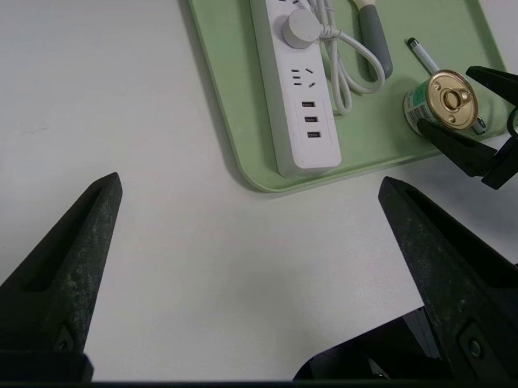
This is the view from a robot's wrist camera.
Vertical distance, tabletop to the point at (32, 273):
0.189 m
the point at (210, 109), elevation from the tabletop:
0.000 m
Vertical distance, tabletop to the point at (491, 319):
0.221 m
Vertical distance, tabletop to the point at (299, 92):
0.033 m
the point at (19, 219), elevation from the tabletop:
0.000 m
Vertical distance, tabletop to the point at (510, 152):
0.081 m
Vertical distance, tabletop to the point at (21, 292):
0.192 m
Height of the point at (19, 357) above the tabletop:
0.206 m
